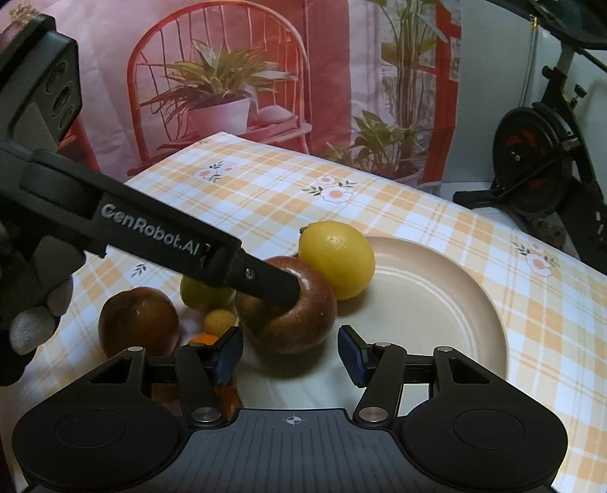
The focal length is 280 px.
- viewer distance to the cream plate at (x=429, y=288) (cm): 22
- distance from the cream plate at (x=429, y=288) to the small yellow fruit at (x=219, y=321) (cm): 17
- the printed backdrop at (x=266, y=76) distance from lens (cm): 53
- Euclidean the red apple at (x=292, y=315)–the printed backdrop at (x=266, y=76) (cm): 58
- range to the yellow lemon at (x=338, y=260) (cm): 19
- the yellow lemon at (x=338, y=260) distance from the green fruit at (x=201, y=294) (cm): 10
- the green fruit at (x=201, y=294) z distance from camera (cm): 21
